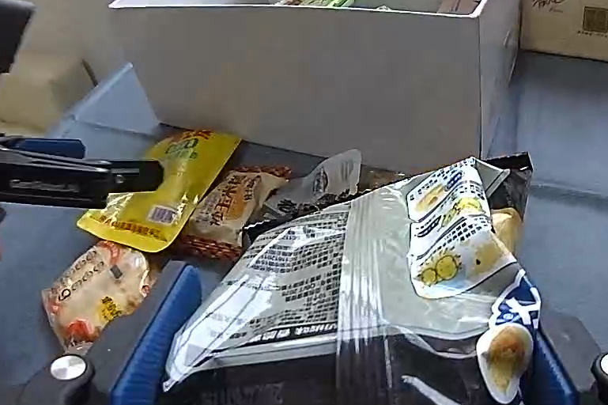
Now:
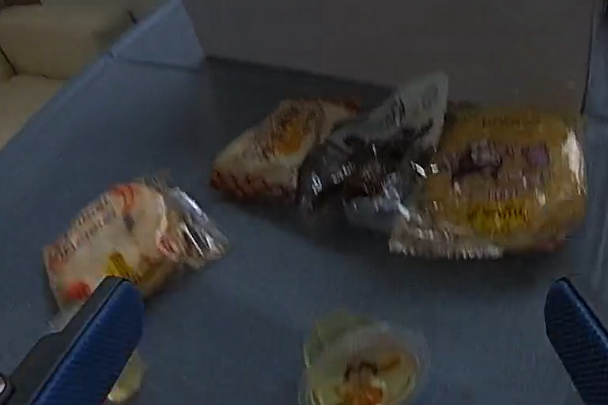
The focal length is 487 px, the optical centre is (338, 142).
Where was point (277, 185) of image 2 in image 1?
[225, 245]
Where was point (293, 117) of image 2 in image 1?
[237, 186]
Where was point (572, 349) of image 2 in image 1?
on the gripper
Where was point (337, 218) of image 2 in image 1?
hidden
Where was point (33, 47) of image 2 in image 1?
out of view
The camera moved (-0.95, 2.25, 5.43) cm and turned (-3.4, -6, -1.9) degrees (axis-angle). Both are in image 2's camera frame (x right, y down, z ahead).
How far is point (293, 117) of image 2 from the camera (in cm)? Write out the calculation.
Match in image 1: (237, 186)
Lens distortion: small
Without the rotation = (237, 186) rotated by (3.4, 6, 1.9) degrees = (289, 154)
Shift in y = 154 - 117 = 37 px
Pixels from centre = 154 - 142 = 12 px
Depth = (focal length × move down - pixels from centre × move ahead) / shift = (487 × 2.25 - 12 × 5.43) / 37 = (1095.75 - 65.16) / 37 = 1030.59 / 37 = 27.9 cm
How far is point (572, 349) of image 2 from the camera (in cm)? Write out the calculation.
Match in image 1: it moves with the camera, so can't triangulate
Depth ≈ 9.0 cm
